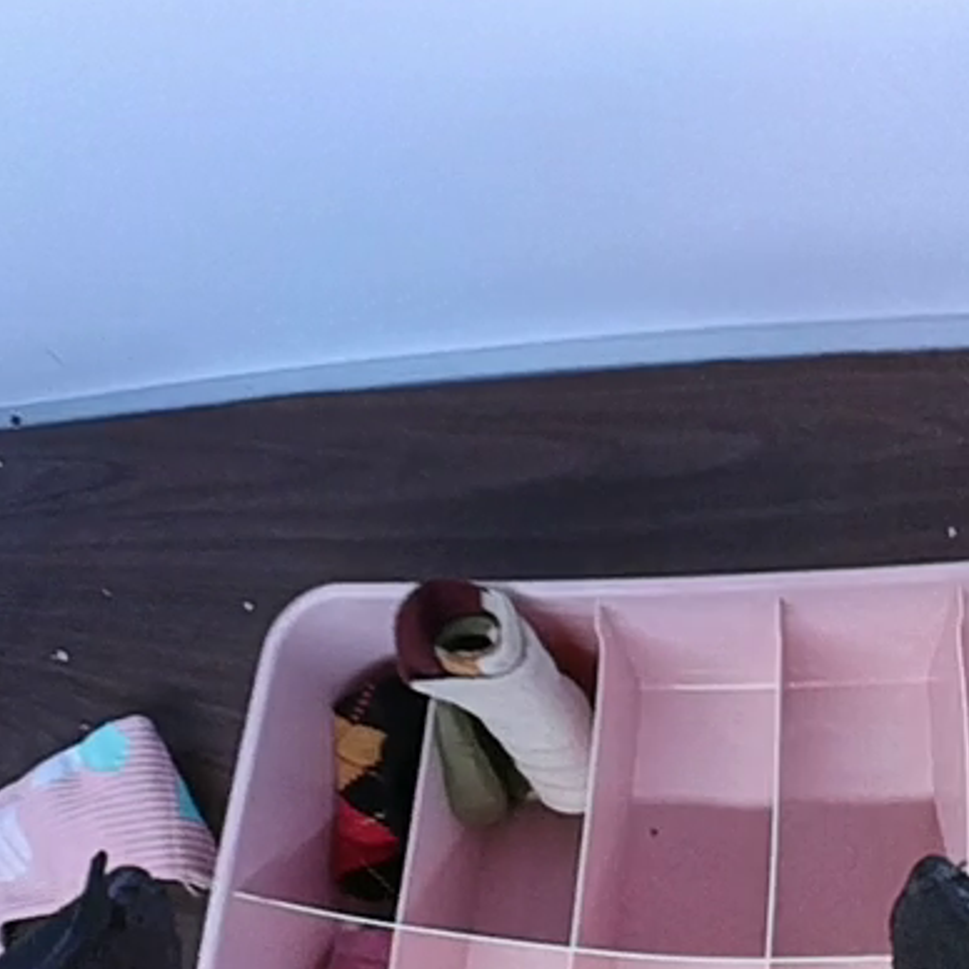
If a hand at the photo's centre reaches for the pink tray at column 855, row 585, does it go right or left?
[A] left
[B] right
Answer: [B]
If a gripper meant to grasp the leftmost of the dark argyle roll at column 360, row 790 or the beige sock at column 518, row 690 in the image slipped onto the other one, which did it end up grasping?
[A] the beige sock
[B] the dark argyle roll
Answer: [A]
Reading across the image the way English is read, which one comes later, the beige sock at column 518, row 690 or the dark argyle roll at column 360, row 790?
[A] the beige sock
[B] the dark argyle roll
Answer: [A]
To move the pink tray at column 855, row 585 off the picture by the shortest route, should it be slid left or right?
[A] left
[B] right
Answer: [B]
